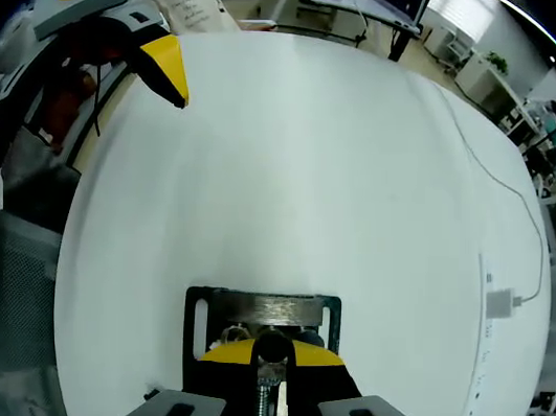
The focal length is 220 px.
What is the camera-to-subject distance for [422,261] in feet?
0.691

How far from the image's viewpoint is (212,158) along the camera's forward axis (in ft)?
0.740

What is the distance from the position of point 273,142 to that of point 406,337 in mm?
258

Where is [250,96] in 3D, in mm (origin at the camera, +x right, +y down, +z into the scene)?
(-34, -150, 270)

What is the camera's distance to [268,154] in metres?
0.235

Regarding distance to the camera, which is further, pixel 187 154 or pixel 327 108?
pixel 327 108

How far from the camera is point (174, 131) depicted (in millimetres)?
236

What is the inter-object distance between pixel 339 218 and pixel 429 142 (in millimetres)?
235

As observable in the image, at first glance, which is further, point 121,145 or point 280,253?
point 121,145

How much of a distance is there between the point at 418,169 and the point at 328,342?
0.247 m

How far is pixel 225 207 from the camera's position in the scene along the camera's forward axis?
206 mm

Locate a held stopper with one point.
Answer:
(273, 347)

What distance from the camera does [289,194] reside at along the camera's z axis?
0.718 feet

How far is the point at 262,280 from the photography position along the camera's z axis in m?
0.184

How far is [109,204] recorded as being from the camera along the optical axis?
193 millimetres

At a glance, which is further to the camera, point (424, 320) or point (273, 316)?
point (424, 320)

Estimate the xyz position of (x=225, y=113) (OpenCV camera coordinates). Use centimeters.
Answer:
(-6.3, -11.9, 25.3)

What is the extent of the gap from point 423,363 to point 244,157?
31.0 cm
